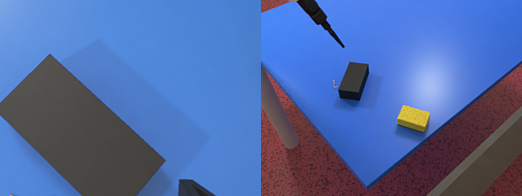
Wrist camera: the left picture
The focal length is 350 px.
### Depth order question: does the box at <80, 137> come after the spot at pixel <160, 71> going away from the camera? (Y/N)
N

### What is the depth value of the spot at pixel <11, 20>?
The spot at pixel <11, 20> lies at roughly 392 millimetres from the camera.

### Give the depth of the spot at pixel <95, 188> relative to the camera.
The depth of the spot at pixel <95, 188> is 328 millimetres.

### Say how much deeper the spot at pixel <184, 21> sits than the spot at pixel <48, 156>.
Behind the spot at pixel <48, 156>, at a greater camera distance, sits the spot at pixel <184, 21>, by 96 millimetres.

### What's the depth to the spot at pixel <144, 129>?
The camera sees the spot at pixel <144, 129> at a depth of 393 millimetres.

### Guess how far the spot at pixel <117, 91> is from the lens.
The z-distance from the camera to the spot at pixel <117, 91> is 396 millimetres.

### What is the true 3D distance from the box at <80, 137> to the spot at pixel <184, 21>?
Going straight from the box at <80, 137> to the spot at pixel <184, 21> covers 191 millimetres.

